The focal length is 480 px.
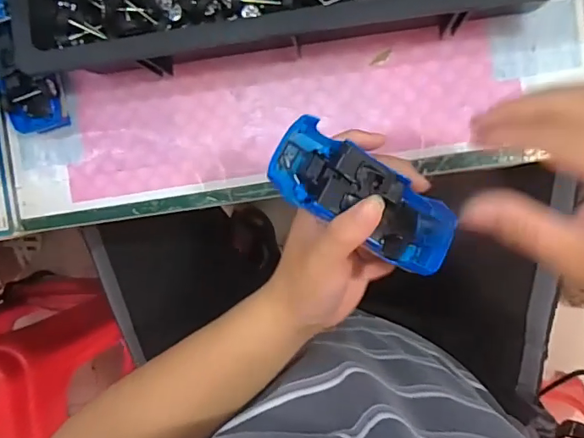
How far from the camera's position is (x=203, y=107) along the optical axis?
0.461 meters

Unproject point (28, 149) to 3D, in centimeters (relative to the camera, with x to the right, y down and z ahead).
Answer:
(-27.4, -7.2, 48.4)

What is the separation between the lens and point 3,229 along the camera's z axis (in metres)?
0.492

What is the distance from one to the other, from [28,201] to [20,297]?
2.531ft

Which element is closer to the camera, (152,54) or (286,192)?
(286,192)

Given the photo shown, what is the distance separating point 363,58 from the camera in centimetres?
44.1

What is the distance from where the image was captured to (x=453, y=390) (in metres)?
0.372

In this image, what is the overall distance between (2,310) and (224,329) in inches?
37.42

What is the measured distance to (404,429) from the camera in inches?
12.08

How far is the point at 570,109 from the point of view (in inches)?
10.30

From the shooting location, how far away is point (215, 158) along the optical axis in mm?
457

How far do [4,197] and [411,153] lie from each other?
411 mm

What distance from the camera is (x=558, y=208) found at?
0.261 m

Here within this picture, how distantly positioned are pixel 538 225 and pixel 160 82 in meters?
0.362

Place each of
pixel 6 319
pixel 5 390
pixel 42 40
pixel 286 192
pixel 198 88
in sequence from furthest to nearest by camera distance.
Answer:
pixel 6 319 → pixel 5 390 → pixel 198 88 → pixel 42 40 → pixel 286 192

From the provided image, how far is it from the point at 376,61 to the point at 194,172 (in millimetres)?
197

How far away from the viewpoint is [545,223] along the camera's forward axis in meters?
0.256

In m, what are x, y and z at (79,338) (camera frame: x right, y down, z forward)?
(-0.401, 0.225, 0.884)

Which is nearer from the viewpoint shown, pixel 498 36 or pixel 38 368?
pixel 498 36

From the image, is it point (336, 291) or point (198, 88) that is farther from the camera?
point (198, 88)

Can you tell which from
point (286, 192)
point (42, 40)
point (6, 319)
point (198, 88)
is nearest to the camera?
point (286, 192)

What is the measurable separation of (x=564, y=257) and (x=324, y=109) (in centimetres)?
24.7

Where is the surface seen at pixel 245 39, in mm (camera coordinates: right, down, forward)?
(-39, -148, 393)
